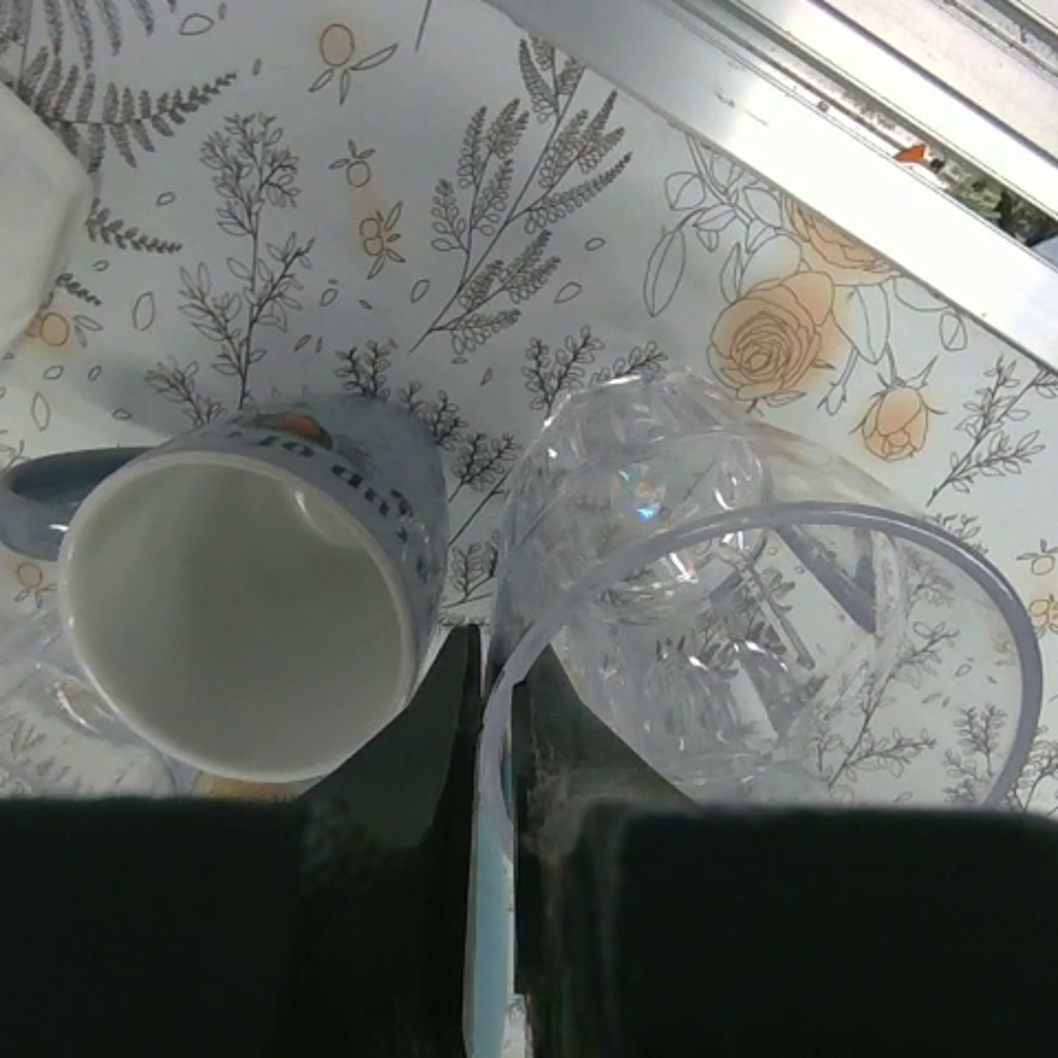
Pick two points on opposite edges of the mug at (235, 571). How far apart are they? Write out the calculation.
Actual size: about 6.7 cm
Edge pixels: (201, 429), (286, 780)
Apparent size = sqrt((286 - 201)^2 + (780 - 429)^2) = 361 px
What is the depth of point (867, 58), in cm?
20.5
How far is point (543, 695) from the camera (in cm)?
11.0
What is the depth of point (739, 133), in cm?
20.9
